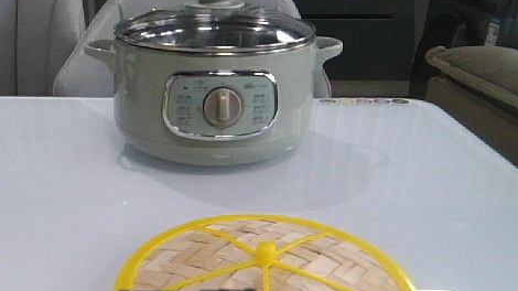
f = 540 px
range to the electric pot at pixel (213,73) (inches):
22
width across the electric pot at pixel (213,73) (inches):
10
